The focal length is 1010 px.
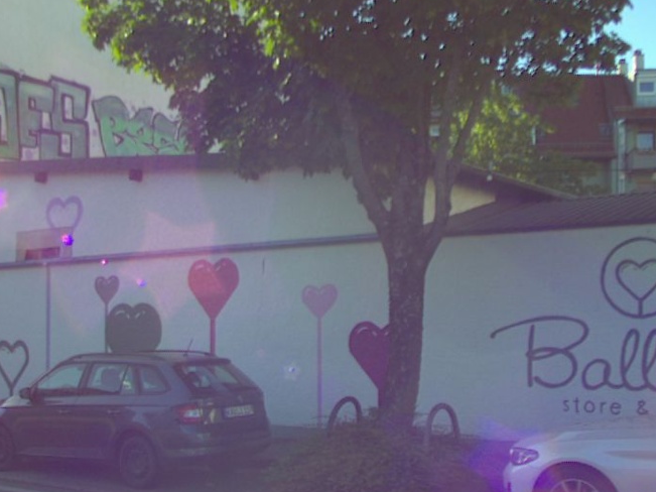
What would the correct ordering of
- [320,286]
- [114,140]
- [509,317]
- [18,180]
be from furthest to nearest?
[114,140], [18,180], [320,286], [509,317]

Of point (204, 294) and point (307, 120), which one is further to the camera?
point (204, 294)

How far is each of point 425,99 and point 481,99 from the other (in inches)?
52.4

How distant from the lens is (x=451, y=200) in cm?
1022

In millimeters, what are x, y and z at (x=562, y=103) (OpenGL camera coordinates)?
(2523, 1487, -11447)

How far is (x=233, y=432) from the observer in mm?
10960

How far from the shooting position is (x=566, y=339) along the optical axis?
1204 centimetres

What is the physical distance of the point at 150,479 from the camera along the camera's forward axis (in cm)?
1070

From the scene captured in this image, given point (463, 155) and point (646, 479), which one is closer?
point (646, 479)

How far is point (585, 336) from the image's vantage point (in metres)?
11.9

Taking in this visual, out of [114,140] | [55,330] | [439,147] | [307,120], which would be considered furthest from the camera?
[114,140]

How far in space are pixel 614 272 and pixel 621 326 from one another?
1.92 feet

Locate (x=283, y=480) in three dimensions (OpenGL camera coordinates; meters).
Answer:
(-0.50, -2.56, -11.18)

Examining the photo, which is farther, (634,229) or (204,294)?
(204,294)

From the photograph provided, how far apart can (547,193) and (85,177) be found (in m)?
7.82

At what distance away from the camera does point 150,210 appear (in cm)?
1656

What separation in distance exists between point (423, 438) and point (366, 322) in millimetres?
3522

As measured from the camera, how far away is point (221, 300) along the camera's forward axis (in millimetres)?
15111

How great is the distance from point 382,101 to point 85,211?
859 cm

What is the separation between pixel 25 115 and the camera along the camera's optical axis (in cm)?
2130

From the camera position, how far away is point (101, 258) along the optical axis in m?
17.1

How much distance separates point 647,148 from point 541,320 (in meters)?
54.8

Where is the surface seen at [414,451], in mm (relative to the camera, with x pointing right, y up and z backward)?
(823, -1923, -9729)
